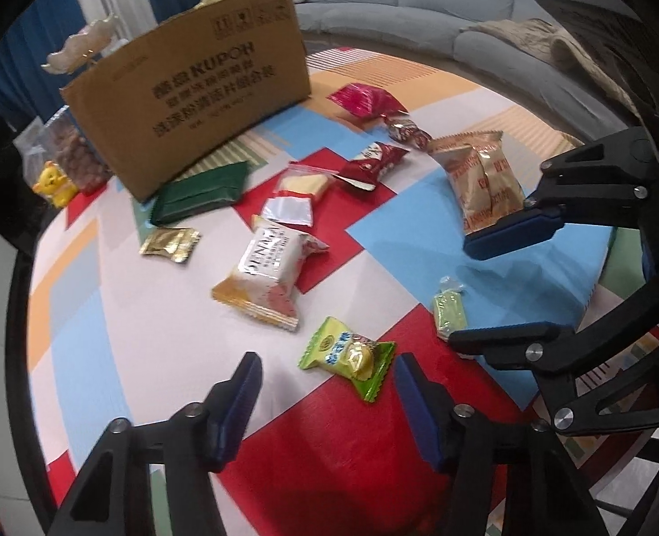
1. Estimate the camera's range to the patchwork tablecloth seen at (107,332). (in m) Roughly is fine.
0.16 m
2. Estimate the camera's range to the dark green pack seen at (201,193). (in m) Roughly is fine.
0.20 m
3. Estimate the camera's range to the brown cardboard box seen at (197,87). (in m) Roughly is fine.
0.19 m
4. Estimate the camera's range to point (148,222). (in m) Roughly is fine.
0.19 m
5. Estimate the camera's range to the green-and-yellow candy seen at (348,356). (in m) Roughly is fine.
0.12 m
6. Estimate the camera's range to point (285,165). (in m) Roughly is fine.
0.22 m
